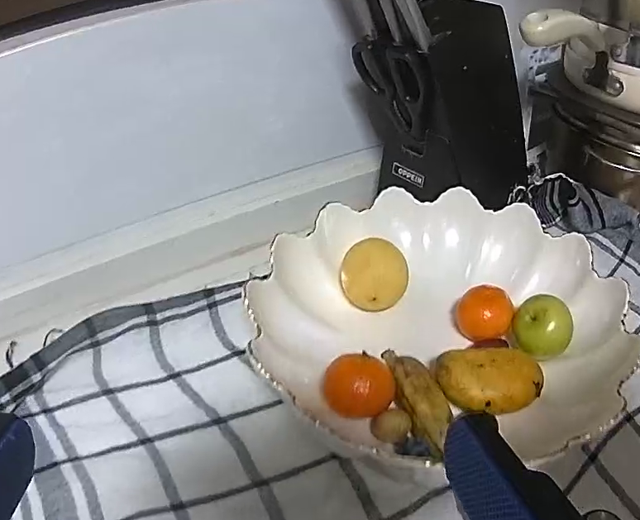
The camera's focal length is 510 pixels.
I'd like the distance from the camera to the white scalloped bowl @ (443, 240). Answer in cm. 45.0 cm.
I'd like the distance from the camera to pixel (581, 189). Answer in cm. 51.8 cm.
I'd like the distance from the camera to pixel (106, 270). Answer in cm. 44.2 cm.
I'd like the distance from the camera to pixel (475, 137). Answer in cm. 45.0 cm.
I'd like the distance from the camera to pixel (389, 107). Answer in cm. 45.3 cm.
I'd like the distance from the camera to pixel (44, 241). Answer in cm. 41.2 cm.
